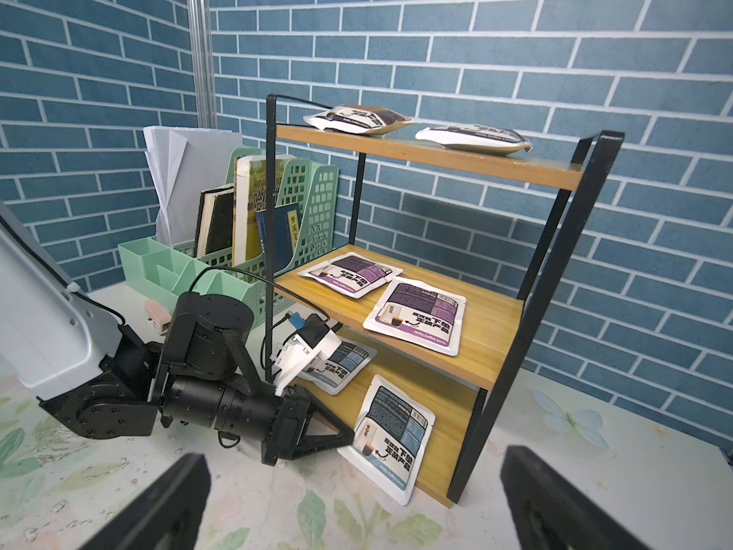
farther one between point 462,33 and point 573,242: point 462,33
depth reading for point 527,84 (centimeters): 52.1
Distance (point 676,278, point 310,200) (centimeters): 62.4
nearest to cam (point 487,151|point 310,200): point 487,151
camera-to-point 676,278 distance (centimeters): 49.3
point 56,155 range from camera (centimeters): 58.2
